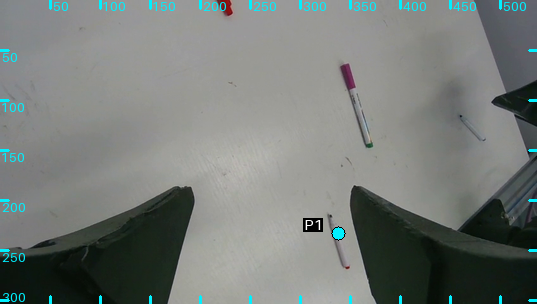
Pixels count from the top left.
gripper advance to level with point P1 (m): 0.092
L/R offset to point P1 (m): right by 0.100
